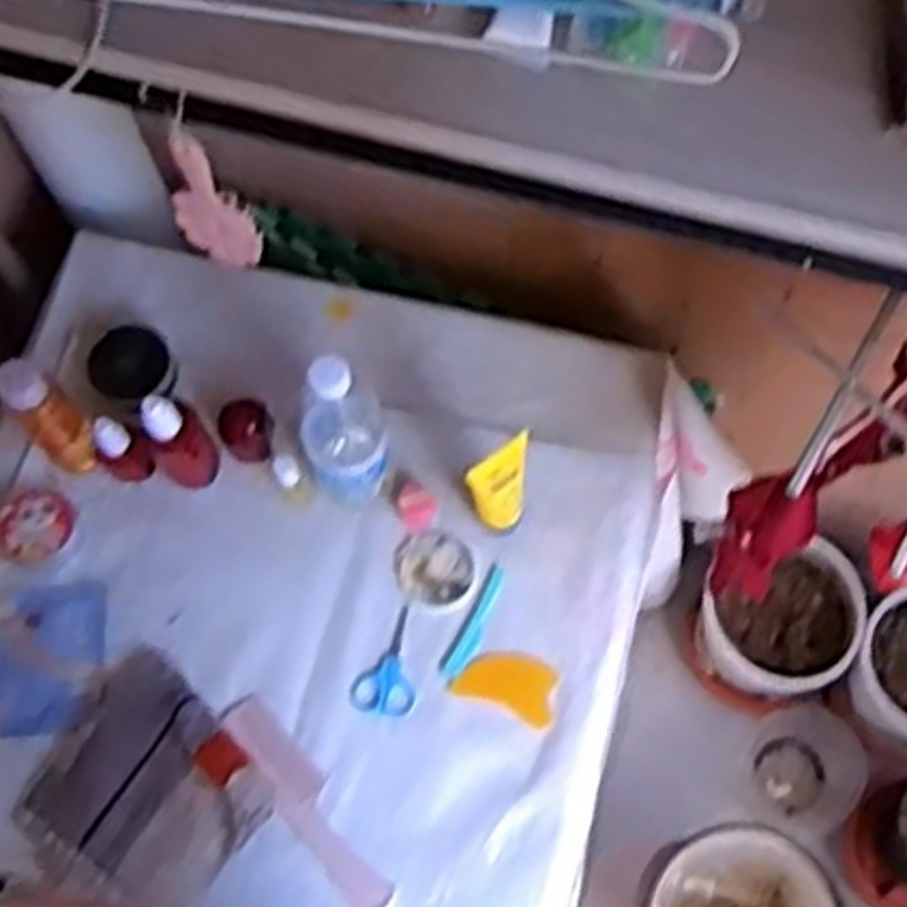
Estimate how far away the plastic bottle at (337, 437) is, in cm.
100.3
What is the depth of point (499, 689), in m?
1.044
